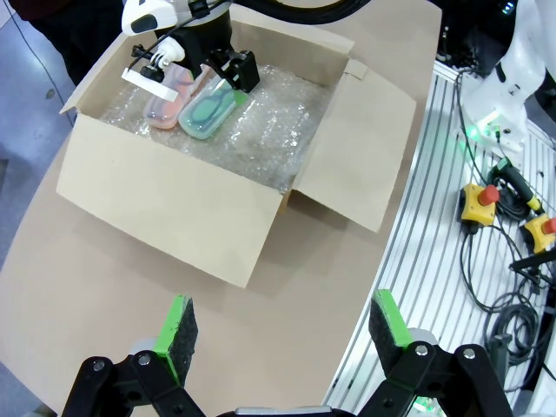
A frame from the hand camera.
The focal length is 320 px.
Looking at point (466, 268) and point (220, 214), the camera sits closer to point (220, 214).
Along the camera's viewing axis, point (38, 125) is 1441 millimetres out.
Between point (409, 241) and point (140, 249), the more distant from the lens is point (409, 241).
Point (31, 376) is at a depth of 361 millimetres.
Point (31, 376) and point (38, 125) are 1679 millimetres apart.
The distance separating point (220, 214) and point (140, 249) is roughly 157 millimetres.
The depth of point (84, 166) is 395 millimetres.
